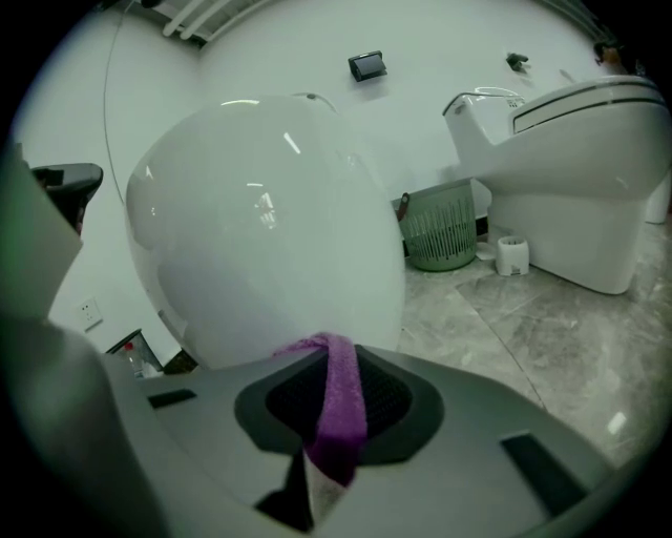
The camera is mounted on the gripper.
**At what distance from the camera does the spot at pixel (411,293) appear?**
0.50 m

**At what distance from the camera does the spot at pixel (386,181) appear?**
0.73 m

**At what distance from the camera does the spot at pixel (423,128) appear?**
0.60 m

